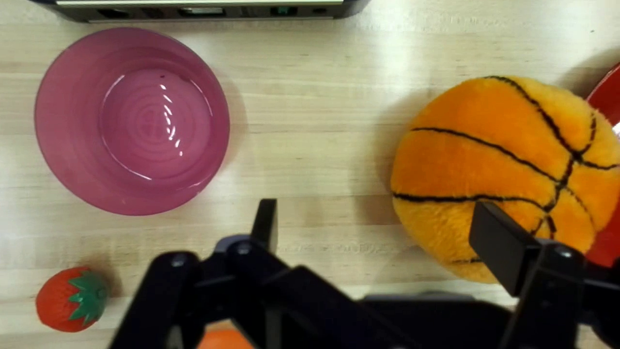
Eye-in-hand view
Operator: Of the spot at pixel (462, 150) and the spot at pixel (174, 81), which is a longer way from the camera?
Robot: It would be the spot at pixel (174, 81).
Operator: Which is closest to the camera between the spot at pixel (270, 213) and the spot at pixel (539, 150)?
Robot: It looks like the spot at pixel (270, 213) is nearer.
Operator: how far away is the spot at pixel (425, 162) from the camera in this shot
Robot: Roughly 21.4 centimeters from the viewpoint.
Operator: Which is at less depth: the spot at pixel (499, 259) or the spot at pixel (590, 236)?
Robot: The nearer one is the spot at pixel (499, 259).
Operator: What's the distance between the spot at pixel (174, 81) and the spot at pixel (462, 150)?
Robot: Roughly 20.7 centimeters in a straight line.
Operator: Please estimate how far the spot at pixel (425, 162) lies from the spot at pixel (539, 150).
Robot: They're about 6.0 centimeters apart.
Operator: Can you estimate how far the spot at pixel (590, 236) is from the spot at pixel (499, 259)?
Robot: The distance is about 10.4 centimeters.
